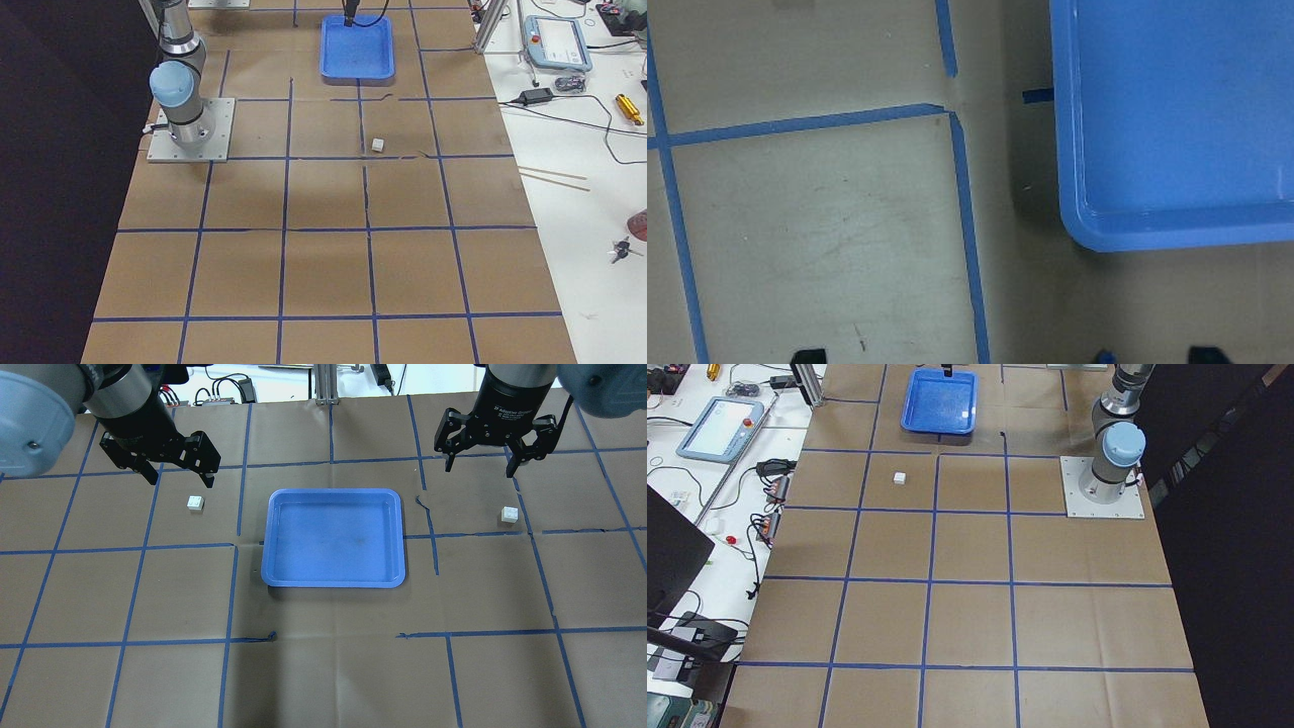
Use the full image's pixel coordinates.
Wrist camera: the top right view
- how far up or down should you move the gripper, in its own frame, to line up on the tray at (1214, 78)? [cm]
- Just 7.6 centimetres up.
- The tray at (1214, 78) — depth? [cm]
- It's roughly 47.0 centimetres from the lens.
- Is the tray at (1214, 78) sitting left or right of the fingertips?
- Right, as far as I can tell.
